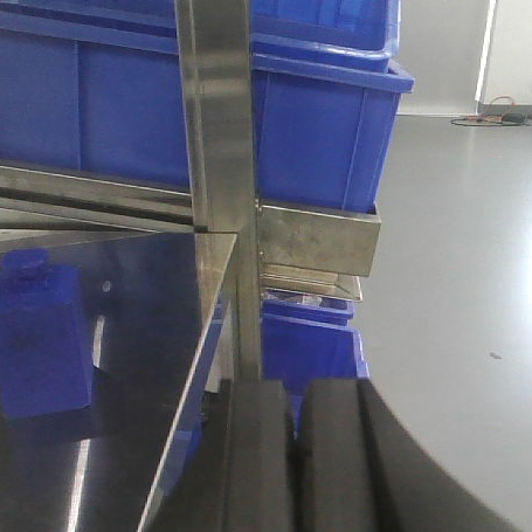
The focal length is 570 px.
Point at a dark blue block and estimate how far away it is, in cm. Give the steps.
Position in the image: (33, 322)
Edge pixels: (20, 251), (50, 412)
Size in pixels = sqrt((50 - 20)^2 + (412 - 251)^2) = 164 px
Actual size ≈ 9.3 cm
Depth = focal length * actual size / size in pixels = 570 * 9.3 / 164 = 32.3 cm
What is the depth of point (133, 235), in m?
0.577
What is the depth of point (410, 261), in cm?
214.1
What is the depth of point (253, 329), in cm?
64.5
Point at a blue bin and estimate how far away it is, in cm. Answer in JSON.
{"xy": [67, 94], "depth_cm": 59.3}
